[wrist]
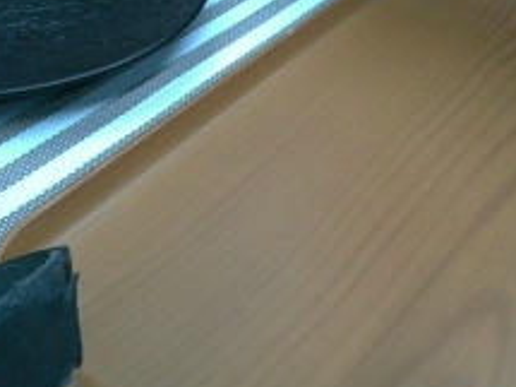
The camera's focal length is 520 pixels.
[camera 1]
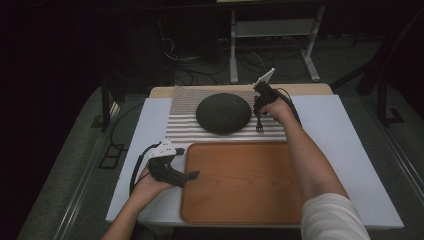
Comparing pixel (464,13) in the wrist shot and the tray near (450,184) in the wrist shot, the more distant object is pixel (464,13) in the wrist shot.
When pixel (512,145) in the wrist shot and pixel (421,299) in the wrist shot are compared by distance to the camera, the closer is pixel (421,299) in the wrist shot.
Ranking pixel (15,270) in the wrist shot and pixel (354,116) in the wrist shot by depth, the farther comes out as pixel (354,116) in the wrist shot.
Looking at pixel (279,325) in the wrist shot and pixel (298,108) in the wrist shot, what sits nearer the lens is pixel (279,325) in the wrist shot.
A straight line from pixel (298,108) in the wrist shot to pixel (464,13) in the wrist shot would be 0.148 meters long.
